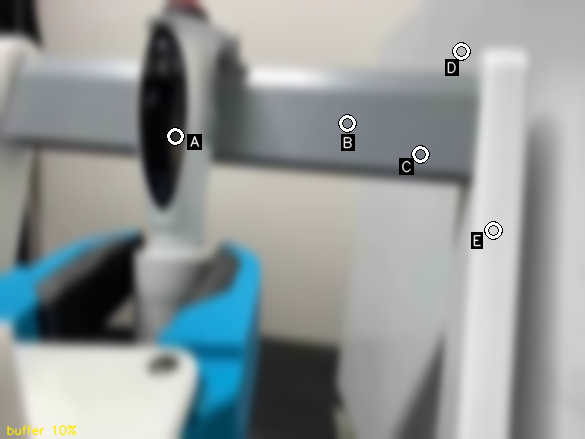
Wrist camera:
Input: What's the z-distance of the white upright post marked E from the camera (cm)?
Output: 17.2 centimeters
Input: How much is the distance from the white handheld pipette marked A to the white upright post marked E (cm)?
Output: 13.4 centimeters
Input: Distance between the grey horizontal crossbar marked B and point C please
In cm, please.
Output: 3.7 centimeters
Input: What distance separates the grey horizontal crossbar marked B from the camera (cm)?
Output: 19.2 centimeters
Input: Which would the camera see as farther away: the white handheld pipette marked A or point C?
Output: point C
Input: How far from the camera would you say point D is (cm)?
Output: 28.6 centimeters
